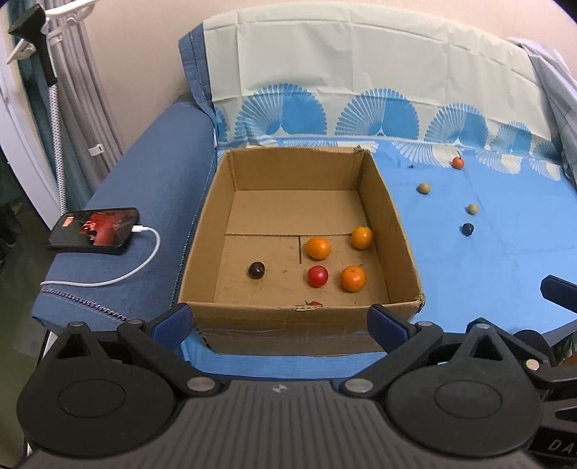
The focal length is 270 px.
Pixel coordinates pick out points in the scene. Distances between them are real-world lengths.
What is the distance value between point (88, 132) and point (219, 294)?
27.72 inches

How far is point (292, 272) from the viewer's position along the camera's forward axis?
424mm

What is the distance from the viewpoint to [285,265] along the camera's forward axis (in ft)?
1.428

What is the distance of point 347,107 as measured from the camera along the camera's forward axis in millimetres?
677

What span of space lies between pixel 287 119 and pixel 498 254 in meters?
0.638

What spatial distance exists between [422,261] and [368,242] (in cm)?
12.7

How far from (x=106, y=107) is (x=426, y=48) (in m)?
1.129

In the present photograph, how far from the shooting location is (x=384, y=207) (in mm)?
405

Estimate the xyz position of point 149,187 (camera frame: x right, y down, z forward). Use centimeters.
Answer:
(-22.4, -9.1, 40.7)

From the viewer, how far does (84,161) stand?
0.669 meters

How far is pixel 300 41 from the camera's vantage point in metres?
0.566

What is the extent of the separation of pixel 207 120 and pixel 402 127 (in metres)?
0.574

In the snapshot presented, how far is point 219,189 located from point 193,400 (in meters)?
0.431

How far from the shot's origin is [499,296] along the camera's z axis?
1.238 feet

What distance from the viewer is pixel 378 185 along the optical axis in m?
0.431

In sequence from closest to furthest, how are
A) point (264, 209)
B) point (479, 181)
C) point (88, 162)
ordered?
point (264, 209) < point (479, 181) < point (88, 162)

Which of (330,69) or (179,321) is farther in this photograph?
(330,69)

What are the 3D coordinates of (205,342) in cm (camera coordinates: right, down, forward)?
(-10.5, 13.6, 33.7)

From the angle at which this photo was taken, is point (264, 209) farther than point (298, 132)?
No

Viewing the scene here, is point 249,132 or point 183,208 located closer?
point 183,208

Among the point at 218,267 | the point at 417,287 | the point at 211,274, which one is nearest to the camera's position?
the point at 417,287

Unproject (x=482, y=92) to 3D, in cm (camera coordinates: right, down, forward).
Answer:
(66.1, -49.4, 59.7)

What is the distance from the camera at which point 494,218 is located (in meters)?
0.505
